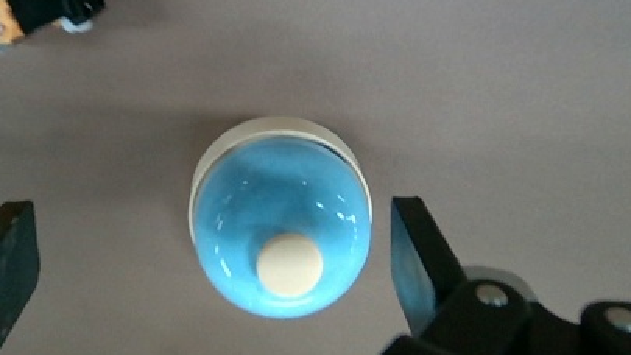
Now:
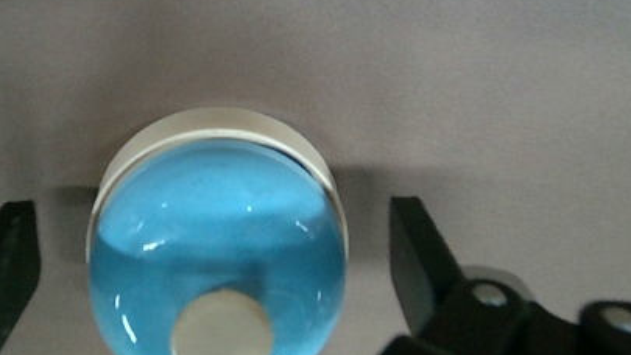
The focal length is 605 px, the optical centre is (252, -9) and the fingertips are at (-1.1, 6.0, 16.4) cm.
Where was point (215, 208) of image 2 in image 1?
[281, 182]
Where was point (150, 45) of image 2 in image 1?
[235, 71]
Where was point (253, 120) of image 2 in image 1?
[306, 124]
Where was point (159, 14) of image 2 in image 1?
[242, 49]
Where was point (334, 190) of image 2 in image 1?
[361, 176]
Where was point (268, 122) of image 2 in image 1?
[317, 125]
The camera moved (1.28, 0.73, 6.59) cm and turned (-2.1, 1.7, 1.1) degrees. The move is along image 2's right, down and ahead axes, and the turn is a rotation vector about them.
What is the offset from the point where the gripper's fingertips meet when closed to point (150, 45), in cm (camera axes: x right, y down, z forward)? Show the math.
In image 1: (235, 71)
Lens distortion: small
With the camera's turn undone = (235, 71) rotated by (2.1, -1.7, -1.1) degrees = (218, 49)
Disparity in x = 218 - 150 = 68 px
Pixels from centre = 218 - 252 = -34 px
Depth = (focal length * move right - pixels from centre * move ahead) / disparity = (605 * 1.28 - (-34) * 6.59) / 68 = (774.4 - (-224.06)) / 68 = 998.46 / 68 = 14.7 cm
Right of the camera = (x - centre x) * depth / focal length = (150 - 252) * 14.7 / 605 = -2.5 cm
Down from the camera = (y - centre y) * depth / focal length = (45 - (-9)) * 14.7 / 605 = 1.3 cm
From the fingertips = (right, down, depth) - fingertips = (-2.5, 1.3, 14.7) - (-1.1, 6.0, 16.4) = (-1.4, -4.7, -1.7) cm
If I closed now, would that point be between the fingertips? no
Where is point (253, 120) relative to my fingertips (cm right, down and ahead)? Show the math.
In image 1: (306, 124)
Lens distortion: small
With the camera's turn undone = (306, 124) rotated by (2.1, -1.7, -1.1) degrees = (290, 100)
Disparity in x = 290 - 253 = 37 px
Pixels from centre = 290 - 252 = 38 px
Depth = (focal length * move right - pixels from centre * move ahead) / disparity = (605 * 1.28 - 38 * 6.59) / 37 = (774.4 - 250.42) / 37 = 523.98 / 37 = 14.2 cm
Right of the camera = (x - centre x) * depth / focal length = (253 - 252) * 14.2 / 605 = 0.0 cm
Down from the camera = (y - centre y) * depth / focal length = (120 - (-9)) * 14.2 / 605 = 3.0 cm
From the fingertips = (right, down, depth) - fingertips = (0.0, 3.0, 14.2) - (-1.1, 6.0, 16.4) = (1.1, -3.0, -2.2) cm
If I closed now, would that point be between the fingertips? no
